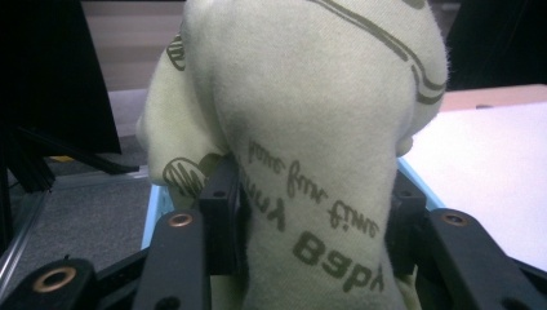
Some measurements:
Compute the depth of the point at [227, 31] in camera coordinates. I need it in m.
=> 0.068 meters
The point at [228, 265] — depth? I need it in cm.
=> 7.4 centimeters
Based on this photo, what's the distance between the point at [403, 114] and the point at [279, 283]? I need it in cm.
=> 4.7 centimeters
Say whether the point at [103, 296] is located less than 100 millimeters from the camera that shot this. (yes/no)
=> yes
